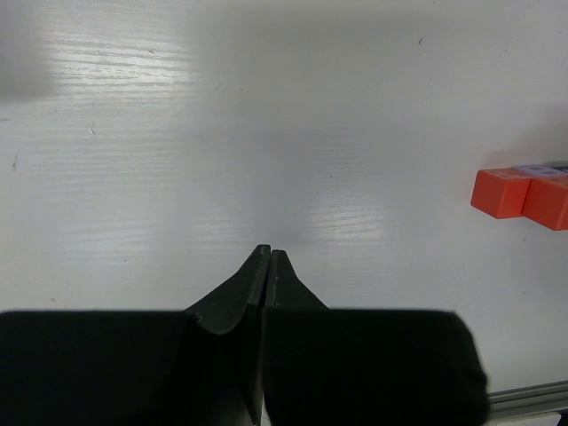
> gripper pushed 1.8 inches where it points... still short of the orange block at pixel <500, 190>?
yes
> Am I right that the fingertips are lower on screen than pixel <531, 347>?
no
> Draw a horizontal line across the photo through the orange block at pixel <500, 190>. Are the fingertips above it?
no
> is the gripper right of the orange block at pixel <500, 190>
no
